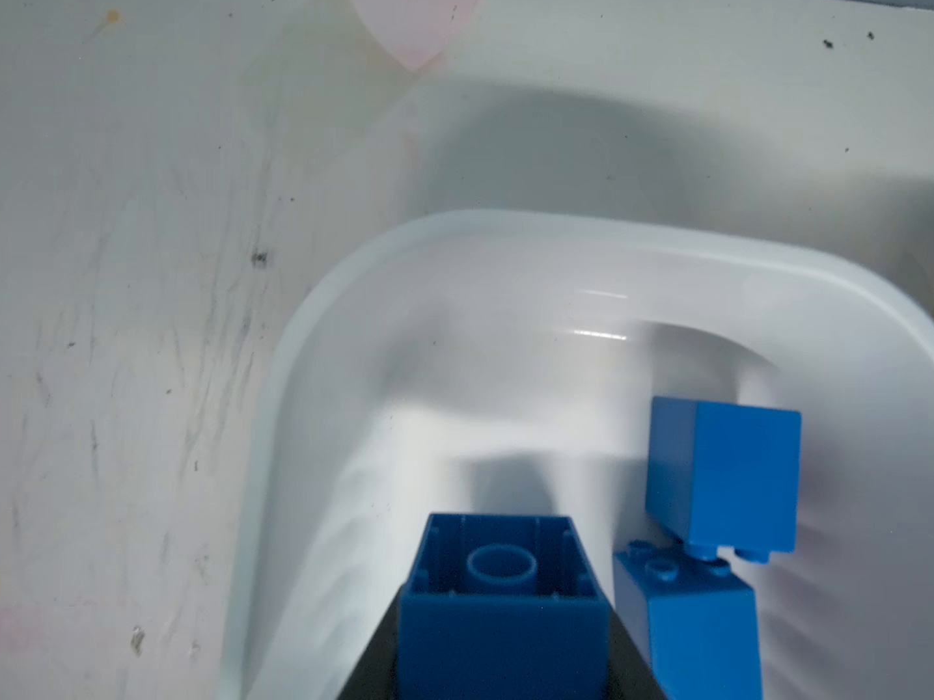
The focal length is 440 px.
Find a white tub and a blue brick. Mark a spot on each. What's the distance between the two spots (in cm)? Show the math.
White tub: at (474, 360), depth ≈ 15.6 cm
Blue brick: at (505, 614), depth ≈ 6.7 cm
Difference in the image plane ≈ 3.3 cm
Depth difference = 15.6 − 6.7 = 8.9 cm
Straight-line distance = √(difference in the image plane² + depth difference²) = √(3.3² + 8.9²) = 9.5 cm
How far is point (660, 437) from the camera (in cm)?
14.5
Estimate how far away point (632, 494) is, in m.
0.15
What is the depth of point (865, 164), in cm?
16.5
